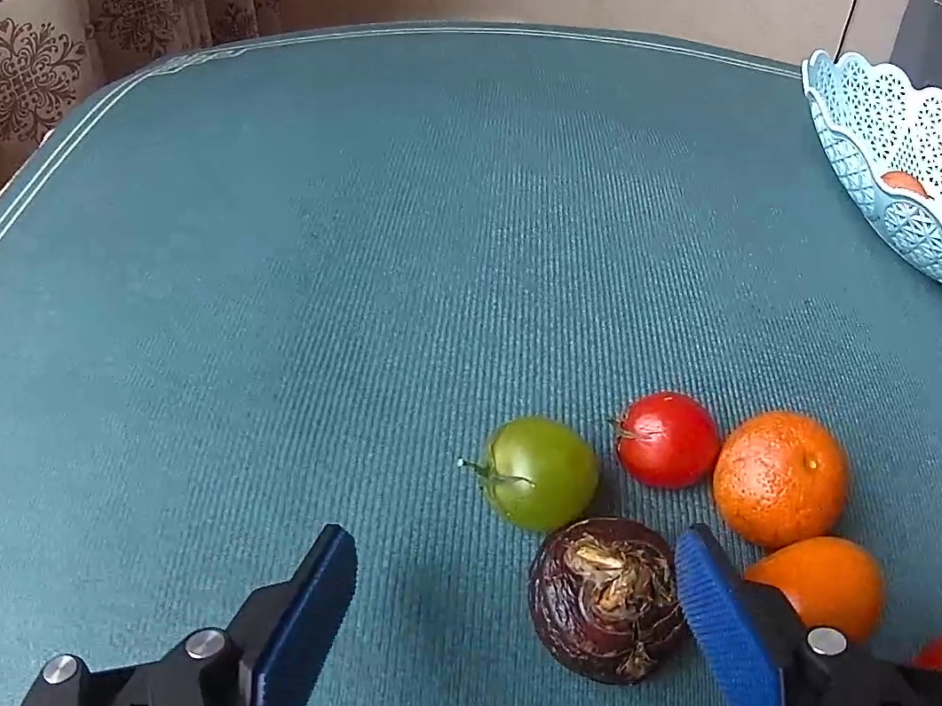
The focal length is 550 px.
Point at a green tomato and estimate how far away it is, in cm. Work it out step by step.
Position in the image: (540, 471)
Edges: (501, 427), (575, 518)
Apparent size = sqrt((575 - 501)^2 + (518 - 427)^2) = 117 px
Real size ≈ 2.8 cm
Distance from the camera = focal length * real size / apparent size = 550 * 2.8 / 117 = 13.2 cm
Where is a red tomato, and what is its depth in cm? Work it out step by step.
Position in the image: (668, 439)
Edges: (668, 392), (668, 487)
Apparent size = 487 - 392 = 95 px
Real size ≈ 2.6 cm
Distance from the camera = focal length * real size / apparent size = 550 * 2.6 / 95 = 15.1 cm
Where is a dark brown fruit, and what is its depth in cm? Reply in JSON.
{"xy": [604, 603], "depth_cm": 11.2}
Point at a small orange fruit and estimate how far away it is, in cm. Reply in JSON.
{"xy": [781, 471], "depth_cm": 12.6}
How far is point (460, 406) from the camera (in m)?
0.166
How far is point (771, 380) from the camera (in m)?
0.180
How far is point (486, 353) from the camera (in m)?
0.178
